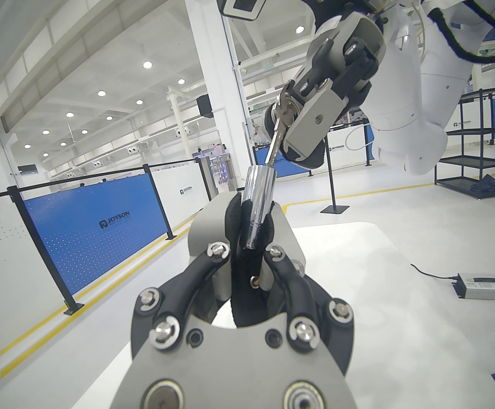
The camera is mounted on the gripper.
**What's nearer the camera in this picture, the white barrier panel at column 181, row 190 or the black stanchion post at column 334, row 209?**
The black stanchion post.

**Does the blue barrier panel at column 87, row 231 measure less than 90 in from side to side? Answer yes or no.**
Yes.

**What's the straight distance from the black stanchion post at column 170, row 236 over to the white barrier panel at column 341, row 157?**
179.7 in.

